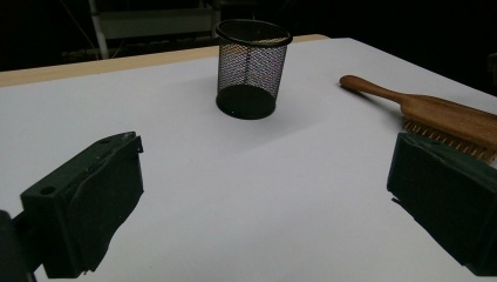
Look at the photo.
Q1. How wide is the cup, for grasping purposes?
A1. Around 7.6 cm.

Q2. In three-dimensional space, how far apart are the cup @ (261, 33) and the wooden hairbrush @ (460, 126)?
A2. Around 26.5 cm.

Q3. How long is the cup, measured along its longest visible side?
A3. Around 12.6 cm.

